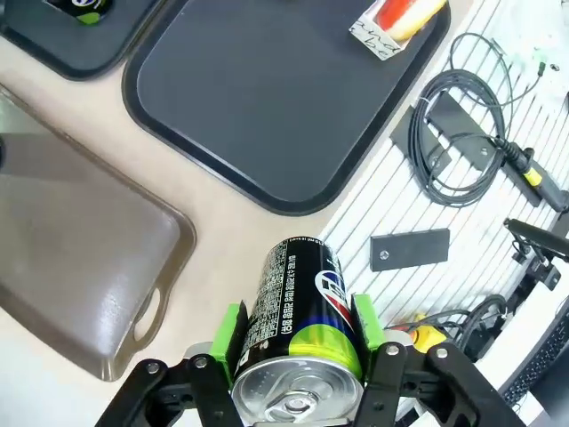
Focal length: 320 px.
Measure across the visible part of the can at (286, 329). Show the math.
Physical span: about 4.0 cm
Opposite edges: (247, 331), (352, 328)
Span in the image = sqrt((352 - 247)^2 + (331 - 328)^2) = 105 px
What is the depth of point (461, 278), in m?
0.591
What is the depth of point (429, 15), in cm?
22.4
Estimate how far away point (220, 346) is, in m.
0.107
